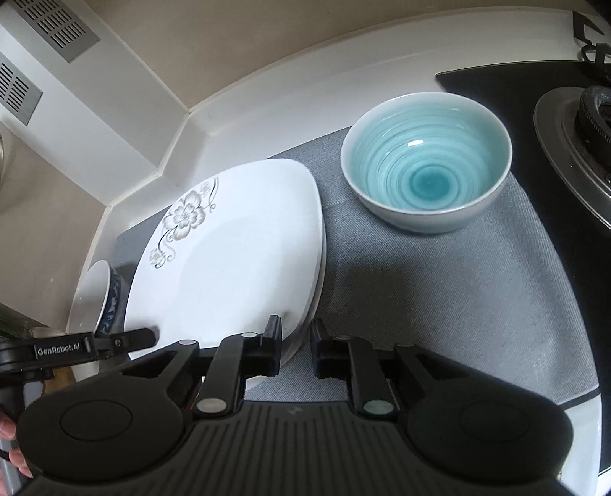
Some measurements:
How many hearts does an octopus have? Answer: An octopus has three hearts.
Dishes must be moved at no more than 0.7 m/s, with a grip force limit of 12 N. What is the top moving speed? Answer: 0.7 m/s
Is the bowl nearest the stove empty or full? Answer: Empty
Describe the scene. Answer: A black gripper reaches over a kitchen counter where a grey mat holds white floral tableware and a teal-glazed bowl. Another bowl with a blue pattern sits at the left, and part of a black stove is visible on the right. Fingertips show at the lower left edge.
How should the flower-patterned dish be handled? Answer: Grip it gently but firmly by the rim and keep it level, since it could chip or slip.
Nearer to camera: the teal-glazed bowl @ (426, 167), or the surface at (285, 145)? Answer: In the depth comparison of the teal-glazed bowl @ (426, 167) and the surface at (285, 145), the closer one is the teal-glazed bowl @ (426, 167).
